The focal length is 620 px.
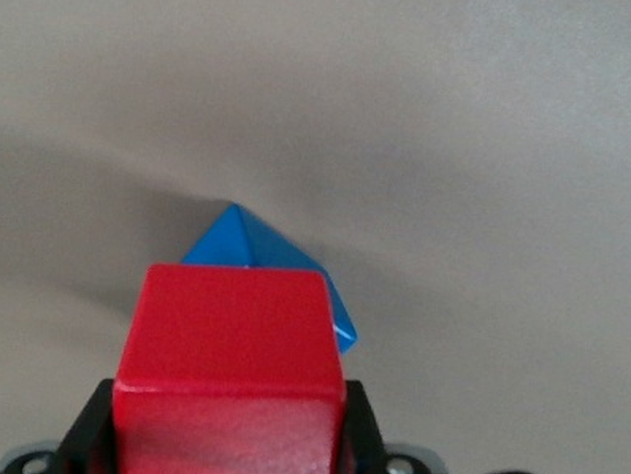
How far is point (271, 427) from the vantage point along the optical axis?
0.454 ft

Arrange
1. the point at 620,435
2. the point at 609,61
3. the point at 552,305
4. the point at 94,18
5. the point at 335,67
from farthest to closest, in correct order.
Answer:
1. the point at 620,435
2. the point at 552,305
3. the point at 609,61
4. the point at 335,67
5. the point at 94,18

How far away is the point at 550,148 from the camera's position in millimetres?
249

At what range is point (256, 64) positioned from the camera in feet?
0.69

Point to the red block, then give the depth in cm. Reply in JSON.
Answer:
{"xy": [227, 400], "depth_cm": 13.4}

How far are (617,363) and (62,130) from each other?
0.894 ft

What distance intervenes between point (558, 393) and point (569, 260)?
0.241 ft

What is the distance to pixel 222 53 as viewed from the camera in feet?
0.67

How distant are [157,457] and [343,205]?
127mm

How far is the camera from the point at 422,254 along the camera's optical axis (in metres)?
0.26

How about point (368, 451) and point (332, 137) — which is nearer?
point (368, 451)

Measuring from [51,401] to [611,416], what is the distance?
0.27 m

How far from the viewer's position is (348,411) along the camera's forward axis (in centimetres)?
14.2

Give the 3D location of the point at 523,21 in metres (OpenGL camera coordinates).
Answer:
(0.076, 0.079, -0.224)

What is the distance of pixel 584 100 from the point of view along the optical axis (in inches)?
9.56

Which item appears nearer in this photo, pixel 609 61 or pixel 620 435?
pixel 609 61

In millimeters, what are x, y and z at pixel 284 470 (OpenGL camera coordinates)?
(-7, -53, -144)

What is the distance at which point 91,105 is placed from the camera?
20.4 cm

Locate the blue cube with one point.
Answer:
(260, 257)
